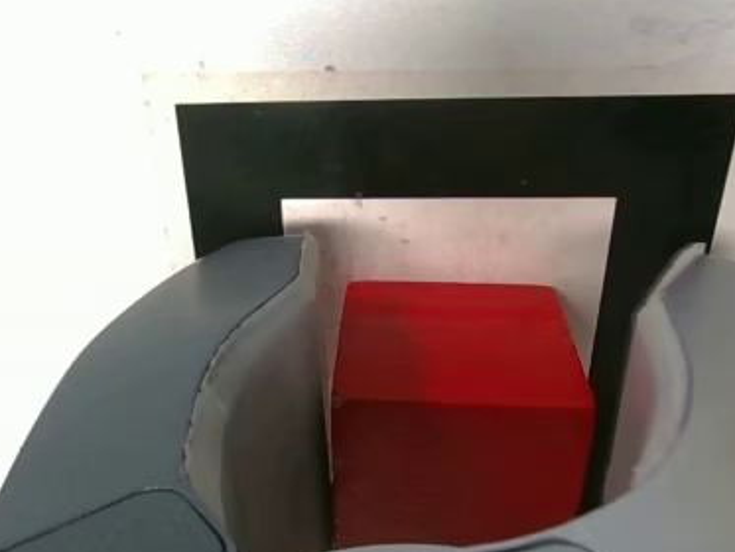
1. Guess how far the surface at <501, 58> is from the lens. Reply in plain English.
Roughly 5.2 inches from the viewpoint.
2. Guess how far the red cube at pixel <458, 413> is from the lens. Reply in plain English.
Roughly 4.7 inches from the viewpoint.
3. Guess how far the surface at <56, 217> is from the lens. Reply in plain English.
Roughly 5.9 inches from the viewpoint.
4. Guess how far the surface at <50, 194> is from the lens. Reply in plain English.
Roughly 5.8 inches from the viewpoint.
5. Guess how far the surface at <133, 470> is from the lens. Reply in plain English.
Roughly 3.0 inches from the viewpoint.
